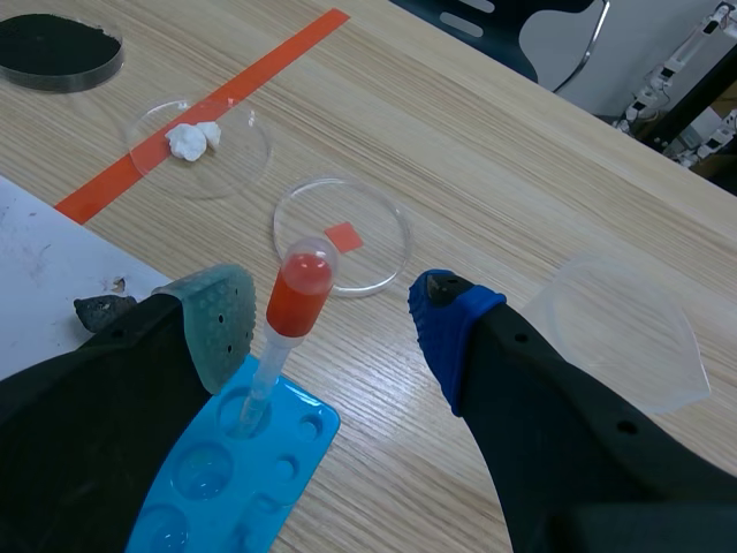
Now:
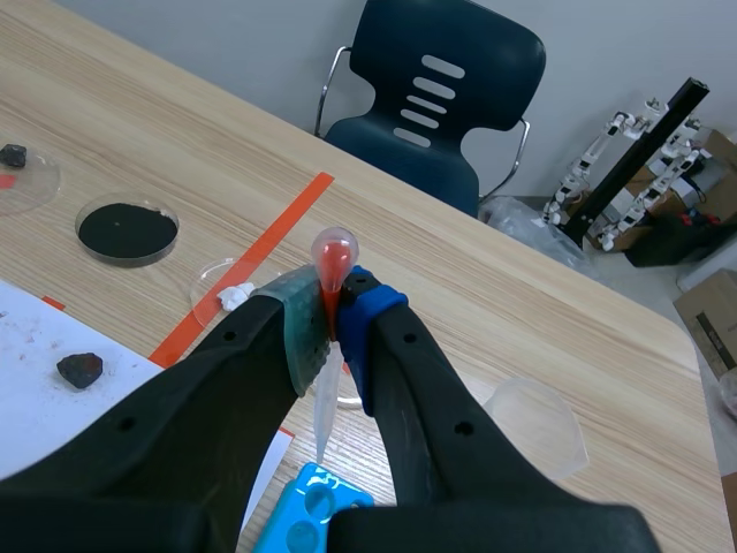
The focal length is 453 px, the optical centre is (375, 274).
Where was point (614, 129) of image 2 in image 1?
[713, 25]
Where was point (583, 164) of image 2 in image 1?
[665, 72]
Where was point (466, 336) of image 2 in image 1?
[514, 222]
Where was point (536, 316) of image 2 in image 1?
[611, 206]
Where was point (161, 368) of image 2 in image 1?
[71, 220]
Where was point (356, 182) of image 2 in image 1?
[379, 25]
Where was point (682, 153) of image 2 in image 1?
out of view
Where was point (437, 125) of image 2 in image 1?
[492, 8]
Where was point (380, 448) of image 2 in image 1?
[379, 356]
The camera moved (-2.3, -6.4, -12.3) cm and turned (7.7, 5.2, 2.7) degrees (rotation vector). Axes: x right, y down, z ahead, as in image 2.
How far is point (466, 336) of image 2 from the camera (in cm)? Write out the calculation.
Same point in image 1: (514, 222)
Lens distortion: small
Without the rotation = (514, 222) rotated by (-7.7, -5.2, -2.7) degrees = (468, 278)
Parallax in y = 278 - 336 = -58 px
Pixels from centre = 278 - 274 = 4 px
Depth = (focal length * move down - pixels from centre * move ahead) / parallax = (453 * (-6.4) - 4 * (-12.3)) / (-58) = (-2899.2 - (-49.2)) / (-58) = -2850 / (-58) = 49.1 cm
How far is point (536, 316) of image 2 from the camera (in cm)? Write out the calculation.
Same point in image 1: (611, 206)
Lens distortion: small
Without the rotation = (611, 206) rotated by (-7.7, -5.2, -2.7) degrees = (557, 259)
Parallax in y = 259 - 316 = -57 px
Pixels from centre = 259 - 274 = -15 px
Depth = (focal length * move down - pixels from centre * move ahead) / parallax = (453 * (-6.4) - (-15) * (-12.3)) / (-57) = (-2899.2 - 184.5) / (-57) = -3083.7 / (-57) = 54.1 cm
